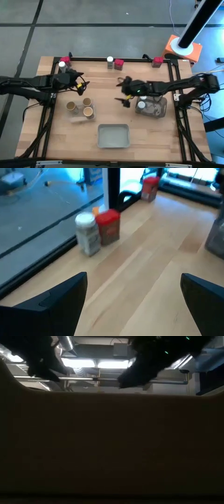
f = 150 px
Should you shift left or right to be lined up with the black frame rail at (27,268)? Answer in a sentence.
Relative to the gripper, the black frame rail at (27,268) is on the left.

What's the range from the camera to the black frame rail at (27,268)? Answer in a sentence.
As far as I can tell, the black frame rail at (27,268) is 35.8 cm from the camera.

